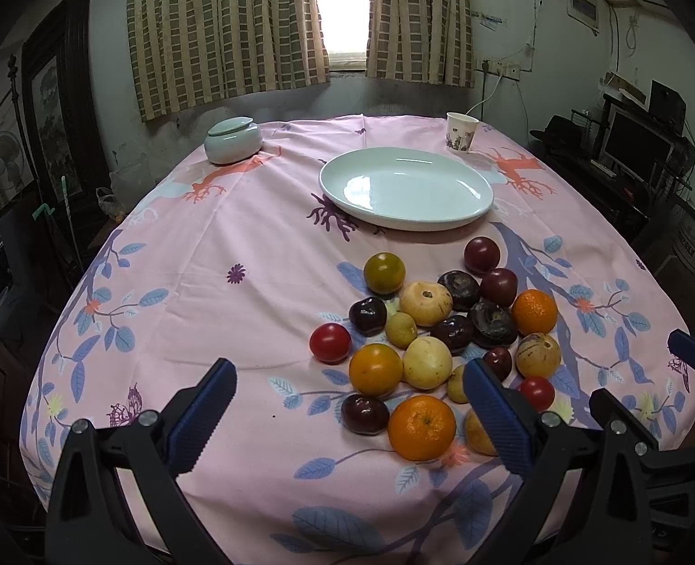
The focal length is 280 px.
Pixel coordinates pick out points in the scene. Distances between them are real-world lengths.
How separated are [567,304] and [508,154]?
1.445 feet

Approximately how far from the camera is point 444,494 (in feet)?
0.41

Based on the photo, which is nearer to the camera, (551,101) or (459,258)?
(459,258)

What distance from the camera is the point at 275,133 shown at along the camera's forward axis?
654 mm

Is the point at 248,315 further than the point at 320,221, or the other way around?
the point at 320,221

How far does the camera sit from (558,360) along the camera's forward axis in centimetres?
17.4

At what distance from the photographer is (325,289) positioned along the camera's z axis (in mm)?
276

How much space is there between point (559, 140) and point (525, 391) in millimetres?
1359

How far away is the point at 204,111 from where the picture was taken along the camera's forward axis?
3.354 ft

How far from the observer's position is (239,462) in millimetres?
153

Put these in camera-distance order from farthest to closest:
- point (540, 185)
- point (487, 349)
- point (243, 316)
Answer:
point (540, 185), point (243, 316), point (487, 349)

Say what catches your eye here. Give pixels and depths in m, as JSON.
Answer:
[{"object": "lidded white jar", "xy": [233, 141], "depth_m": 0.512}, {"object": "paper cup", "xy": [461, 132], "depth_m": 0.492}, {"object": "empty white oval plate", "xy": [406, 189], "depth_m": 0.403}]

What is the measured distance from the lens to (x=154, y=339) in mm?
232

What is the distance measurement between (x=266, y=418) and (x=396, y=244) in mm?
231

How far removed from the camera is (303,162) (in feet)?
1.65

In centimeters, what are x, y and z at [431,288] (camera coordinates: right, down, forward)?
(7.3, 0.5, 23.8)

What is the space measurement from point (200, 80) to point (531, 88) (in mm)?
1601

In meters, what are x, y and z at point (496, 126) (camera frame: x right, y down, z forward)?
(0.743, -0.776, 1.097)
